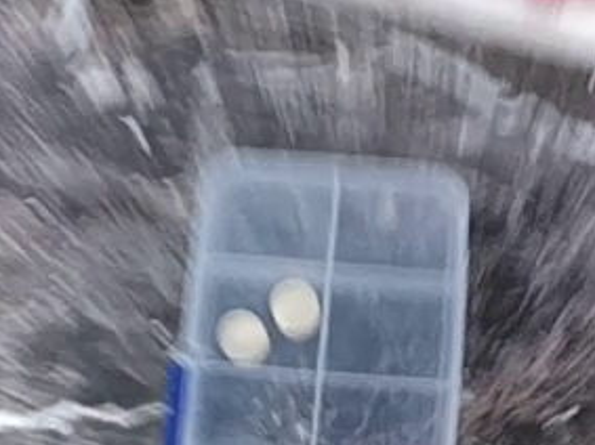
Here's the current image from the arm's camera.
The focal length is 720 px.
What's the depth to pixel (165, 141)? 204 millimeters
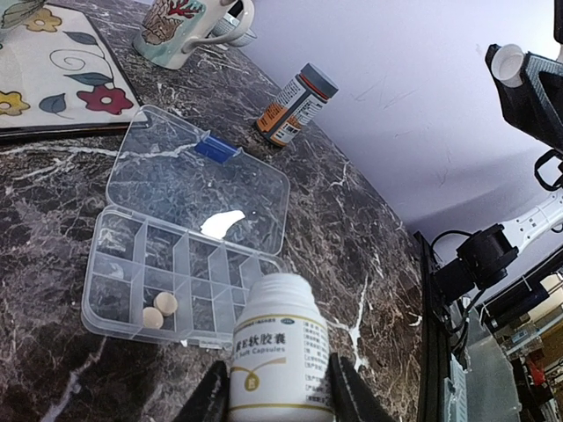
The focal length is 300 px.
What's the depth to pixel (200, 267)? 172 millimeters
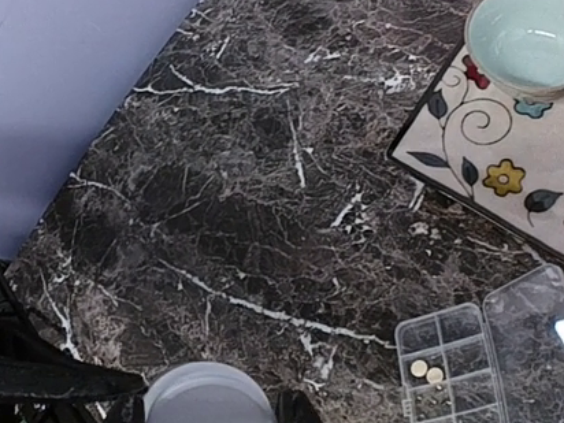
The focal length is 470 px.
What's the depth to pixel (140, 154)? 588 millimeters
